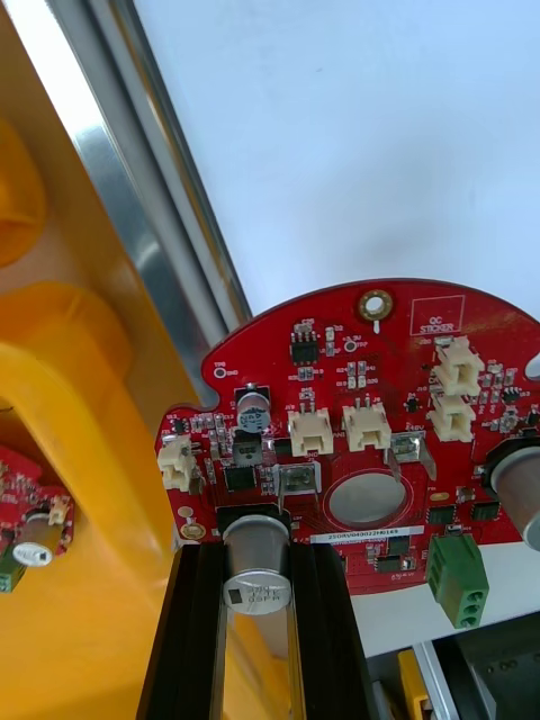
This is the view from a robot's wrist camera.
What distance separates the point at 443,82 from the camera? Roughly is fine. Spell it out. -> fourteen centimetres
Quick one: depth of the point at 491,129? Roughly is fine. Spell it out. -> fifteen centimetres
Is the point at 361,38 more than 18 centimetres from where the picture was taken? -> no
